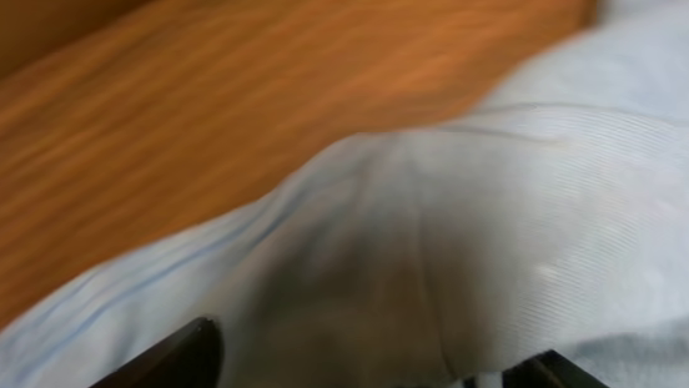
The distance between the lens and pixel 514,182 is 11 cm.
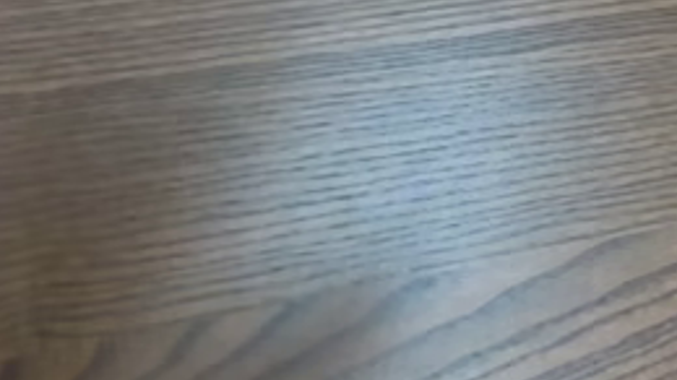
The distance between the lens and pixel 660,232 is 34 cm.
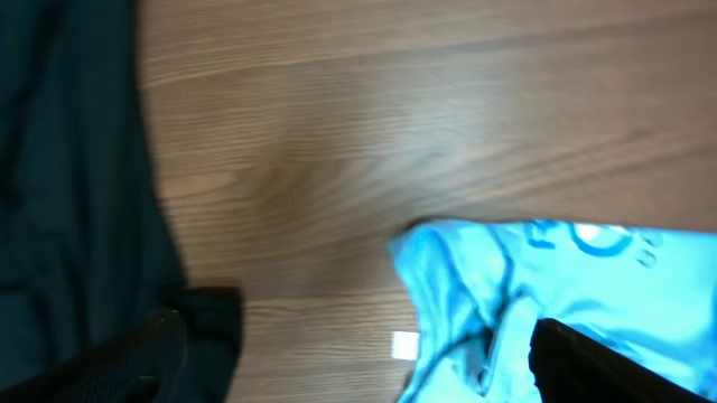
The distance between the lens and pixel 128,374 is 7 cm.
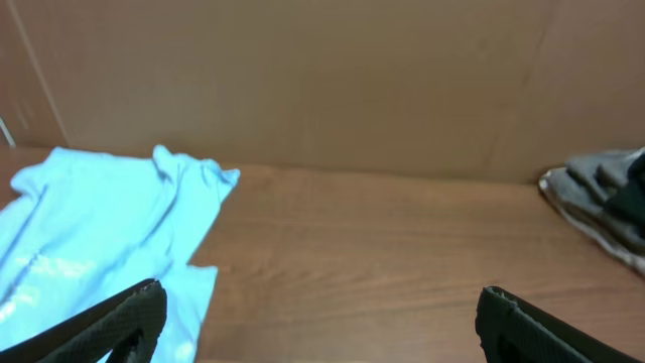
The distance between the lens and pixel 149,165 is 55 cm.
